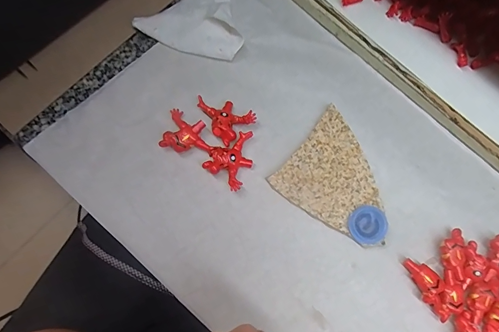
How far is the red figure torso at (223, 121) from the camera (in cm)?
27.1
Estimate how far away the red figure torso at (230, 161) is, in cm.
26.4
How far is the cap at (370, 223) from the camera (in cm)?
26.0
